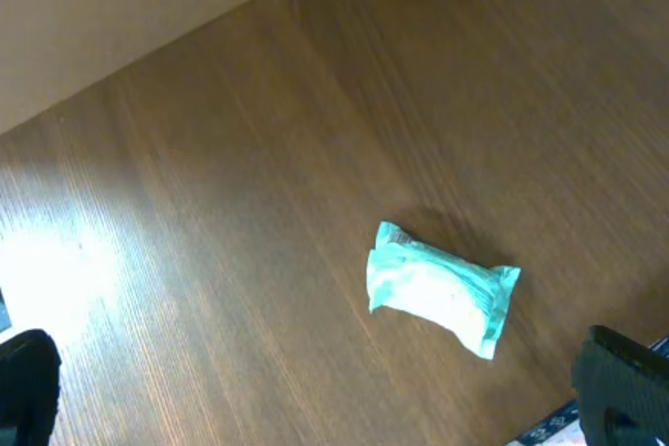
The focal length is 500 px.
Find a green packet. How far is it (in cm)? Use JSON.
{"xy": [423, 281], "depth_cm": 38.9}
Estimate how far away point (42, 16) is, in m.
0.43
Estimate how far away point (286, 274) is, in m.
0.44
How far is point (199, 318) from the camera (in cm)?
43.8
